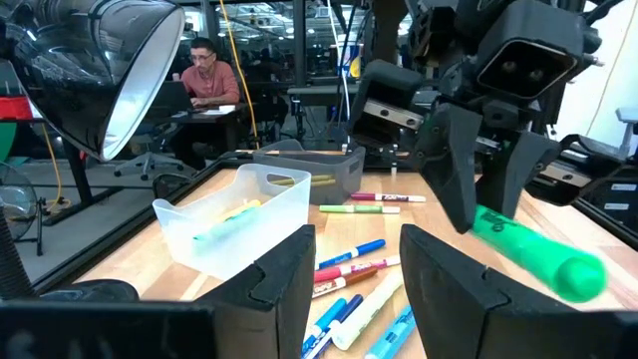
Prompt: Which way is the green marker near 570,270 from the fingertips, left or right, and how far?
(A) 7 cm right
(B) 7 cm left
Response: A

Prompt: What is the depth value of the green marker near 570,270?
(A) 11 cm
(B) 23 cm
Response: A

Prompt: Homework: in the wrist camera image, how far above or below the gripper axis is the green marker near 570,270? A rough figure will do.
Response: 1 cm down

